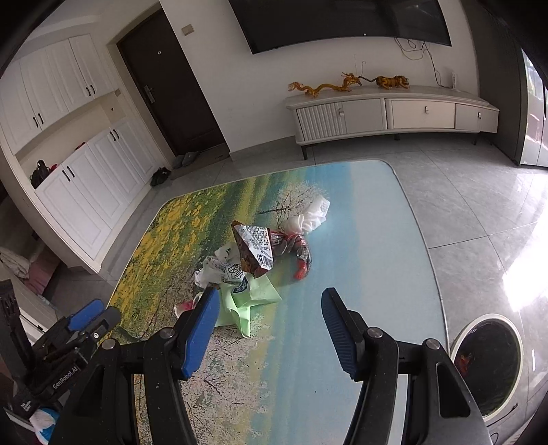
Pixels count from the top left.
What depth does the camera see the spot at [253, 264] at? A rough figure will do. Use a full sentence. From where the picture was taken, the spot at [253, 264] is about 214 millimeters away.
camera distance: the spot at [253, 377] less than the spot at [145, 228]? Yep.
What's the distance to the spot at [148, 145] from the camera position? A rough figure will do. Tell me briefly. The spot at [148, 145] is at a depth of 2052 millimeters.
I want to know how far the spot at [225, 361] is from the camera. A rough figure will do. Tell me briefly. The depth at the spot at [225, 361] is 214 millimeters.
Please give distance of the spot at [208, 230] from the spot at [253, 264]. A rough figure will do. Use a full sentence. The estimated distance from the spot at [253, 264] to the spot at [208, 230] is 208 millimeters.
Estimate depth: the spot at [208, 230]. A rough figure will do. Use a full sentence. In this image, the depth of the spot at [208, 230] is roughly 391 millimeters.
